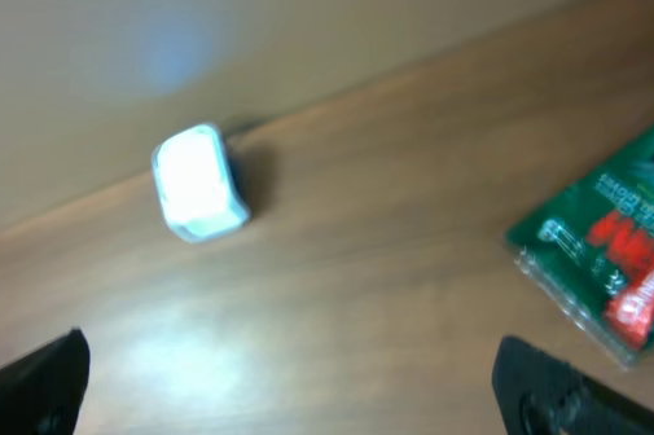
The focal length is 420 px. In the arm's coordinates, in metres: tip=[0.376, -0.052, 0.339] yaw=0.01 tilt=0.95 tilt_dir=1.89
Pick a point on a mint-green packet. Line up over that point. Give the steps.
Mint-green packet: pixel (582, 267)
Spot straight below the gripper: (439, 394)
Error right in the image ≈ 0.138 m
Error up in the image ≈ 0.103 m
Image right, in the arm's axes = (cos(yaw), sin(yaw)) = (cos(0.01), sin(0.01)) = (1.000, 0.010)
Image up, in the arm's axes = (-sin(yaw), cos(yaw)) = (-0.010, 1.000)
Move = error right · image right + error up · image up = 0.138 · (1.000, 0.010) + 0.103 · (-0.010, 1.000) = (0.137, 0.104) m
Goal = tip + move = (0.376, -0.052) + (0.137, 0.104) = (0.513, 0.052) m
Distance to move = √(0.137² + 0.104²) = 0.172 m
Lined up before the move (within 0.02 m)? 0.172 ≥ 0.02, so no
